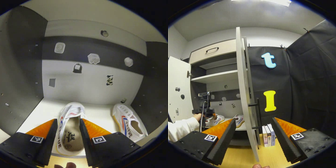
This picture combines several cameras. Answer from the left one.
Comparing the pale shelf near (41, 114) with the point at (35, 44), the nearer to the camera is the point at (35, 44).
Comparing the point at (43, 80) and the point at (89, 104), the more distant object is the point at (89, 104).
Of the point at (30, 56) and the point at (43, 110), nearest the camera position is the point at (30, 56).
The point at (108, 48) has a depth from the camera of 25.1 cm.
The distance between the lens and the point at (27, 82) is 17.7 cm.
